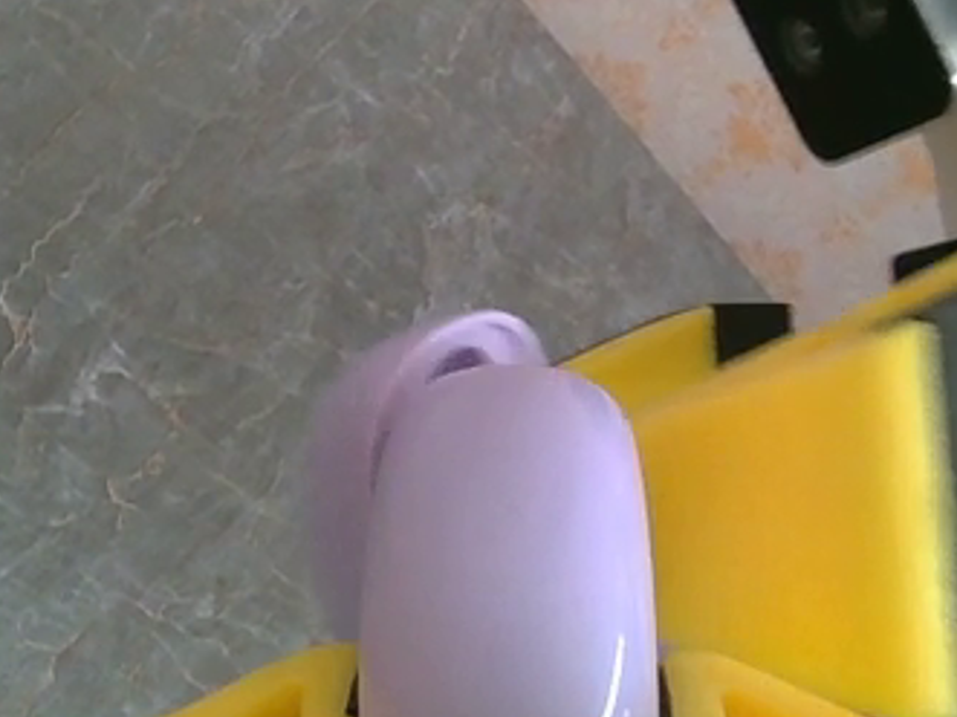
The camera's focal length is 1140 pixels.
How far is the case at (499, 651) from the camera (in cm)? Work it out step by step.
Physical size: about 1.9 cm
Edges: (360, 663), (654, 638)
Apparent size = sqrt((654 - 360)^2 + (663 - 638)^2) = 295 px
Depth = focal length * physical size / apparent size = 1140 * 1.9 / 295 = 7.3 cm
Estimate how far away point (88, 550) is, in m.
0.282
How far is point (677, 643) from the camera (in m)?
0.106
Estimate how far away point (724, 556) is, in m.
0.104
